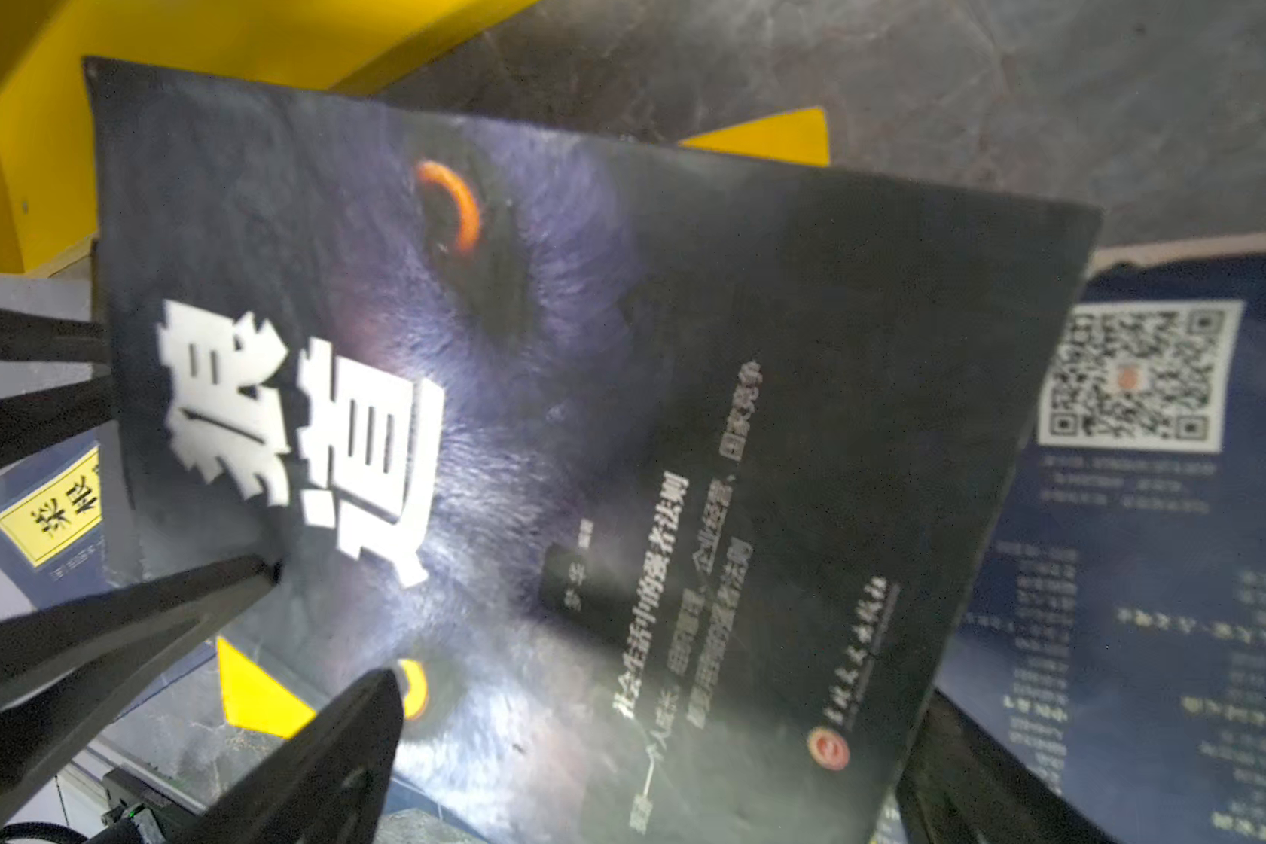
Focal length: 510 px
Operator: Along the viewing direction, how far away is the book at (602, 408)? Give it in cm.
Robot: 9.0
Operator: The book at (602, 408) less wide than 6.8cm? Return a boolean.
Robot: false
